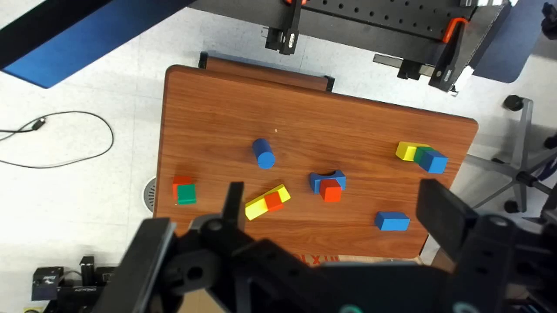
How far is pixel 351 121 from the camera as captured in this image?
576 mm

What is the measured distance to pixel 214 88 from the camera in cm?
51.0

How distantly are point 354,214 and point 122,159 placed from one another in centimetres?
100.7

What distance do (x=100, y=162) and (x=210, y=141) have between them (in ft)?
3.076

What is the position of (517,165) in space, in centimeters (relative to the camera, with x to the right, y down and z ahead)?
(114.0, 4.4, 152.0)

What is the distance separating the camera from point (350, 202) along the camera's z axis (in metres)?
0.650

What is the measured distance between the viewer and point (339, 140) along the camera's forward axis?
58.7 centimetres

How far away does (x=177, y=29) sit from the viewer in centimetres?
112.4

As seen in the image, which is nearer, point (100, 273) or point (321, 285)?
point (321, 285)

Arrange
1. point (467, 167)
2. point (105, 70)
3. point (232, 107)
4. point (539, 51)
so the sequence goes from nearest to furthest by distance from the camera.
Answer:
point (232, 107) < point (105, 70) < point (539, 51) < point (467, 167)

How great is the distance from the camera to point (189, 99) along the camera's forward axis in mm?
511

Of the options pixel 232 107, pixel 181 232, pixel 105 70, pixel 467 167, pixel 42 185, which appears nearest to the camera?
pixel 232 107

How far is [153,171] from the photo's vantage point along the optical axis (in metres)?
1.333

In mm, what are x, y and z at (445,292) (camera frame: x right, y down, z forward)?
(39, 32, 75)

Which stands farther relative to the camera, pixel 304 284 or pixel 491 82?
pixel 491 82

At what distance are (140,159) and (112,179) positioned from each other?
145mm

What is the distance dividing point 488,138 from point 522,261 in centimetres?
175.1

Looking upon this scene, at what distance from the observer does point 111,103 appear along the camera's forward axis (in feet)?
3.896

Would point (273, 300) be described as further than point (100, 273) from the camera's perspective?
No

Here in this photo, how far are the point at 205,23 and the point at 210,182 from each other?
77.3 cm

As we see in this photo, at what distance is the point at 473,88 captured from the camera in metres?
1.440

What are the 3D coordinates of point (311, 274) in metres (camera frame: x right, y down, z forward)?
(0.009, 0.031, 0.084)

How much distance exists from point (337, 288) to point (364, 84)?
135.4 centimetres
